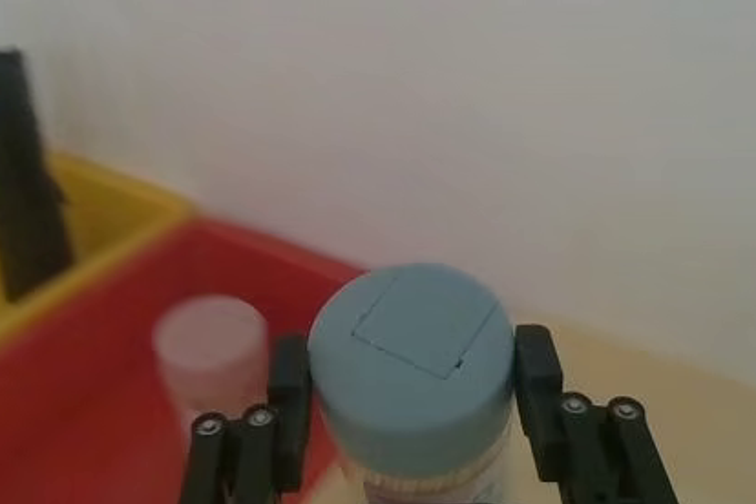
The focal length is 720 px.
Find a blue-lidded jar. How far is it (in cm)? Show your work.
Position in the image: (411, 349)
Edges: (316, 387), (509, 381)
Apparent size = sqrt((509 - 316)**2 + (387 - 381)**2) = 193 px
Real size ~ 4.3 cm
Depth = focal length * real size / apparent size = 720 * 4.3 / 193 = 16.0 cm
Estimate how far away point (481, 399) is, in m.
0.16
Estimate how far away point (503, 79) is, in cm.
31.8
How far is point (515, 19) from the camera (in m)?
0.30
